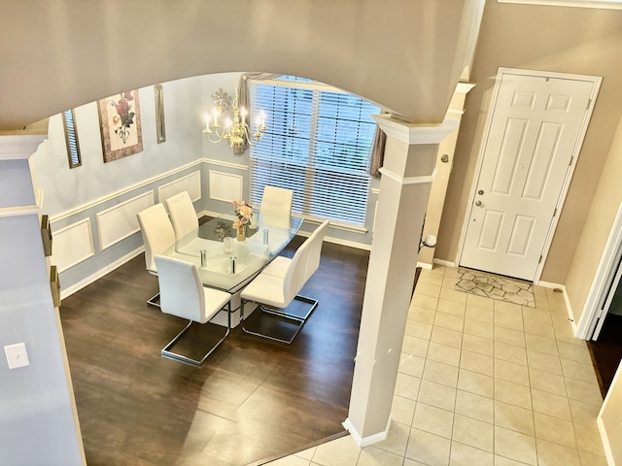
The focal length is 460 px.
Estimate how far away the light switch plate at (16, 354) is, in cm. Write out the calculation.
Edges: (14, 343), (19, 368)
Real span ~ 11.8 cm
Span in pixels = sqrt((19 - 14)**2 + (368 - 343)**2) = 25 px
Depth = focal length * real span / span in pixels = 460 * 11.8 / 25 = 217.1 cm
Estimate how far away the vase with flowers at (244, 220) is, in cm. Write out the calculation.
Edges: (242, 200), (243, 240)
Real span ~ 40.2 cm
Span in pixels = sqrt((243 - 242)**2 + (240 - 200)**2) = 40 px
Depth = focal length * real span / span in pixels = 460 * 40.2 / 40 = 462.3 cm
